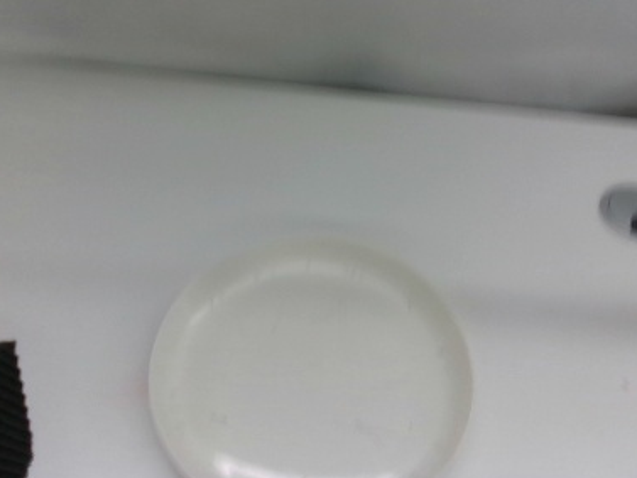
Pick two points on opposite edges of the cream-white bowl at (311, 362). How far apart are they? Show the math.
Real span ≈ 18.5 cm
Edge pixels: (149, 363), (470, 363)
Span in the image = 470 − 149 = 321 px
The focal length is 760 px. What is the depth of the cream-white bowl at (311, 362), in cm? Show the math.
Distance from the camera = focal length × real span / span in the image = 760 × 18.5 / 321 = 43.8 cm
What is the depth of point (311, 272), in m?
0.493
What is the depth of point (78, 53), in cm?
63.0
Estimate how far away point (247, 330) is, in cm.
46.3
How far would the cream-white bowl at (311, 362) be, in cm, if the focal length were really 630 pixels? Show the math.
Distance from the camera = focal length × real span / span in the image = 630 × 18.5 / 321 = 36.3 cm
